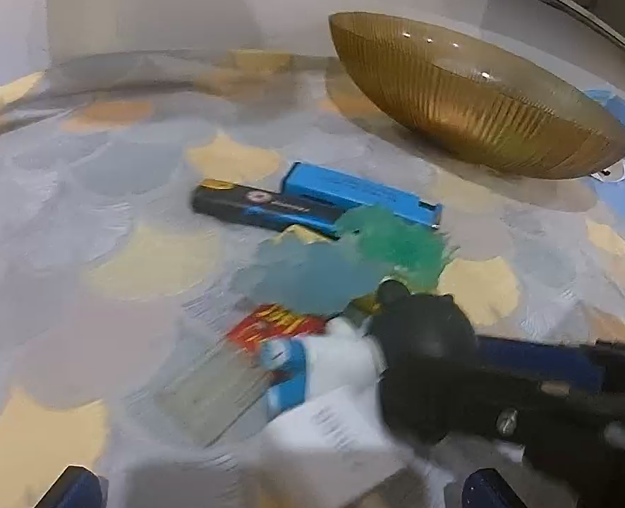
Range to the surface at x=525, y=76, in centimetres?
41.3 centimetres
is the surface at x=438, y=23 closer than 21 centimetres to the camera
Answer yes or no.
no
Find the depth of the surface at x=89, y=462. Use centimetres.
10.4 centimetres
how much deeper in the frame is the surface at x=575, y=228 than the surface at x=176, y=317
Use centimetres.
12.1 centimetres
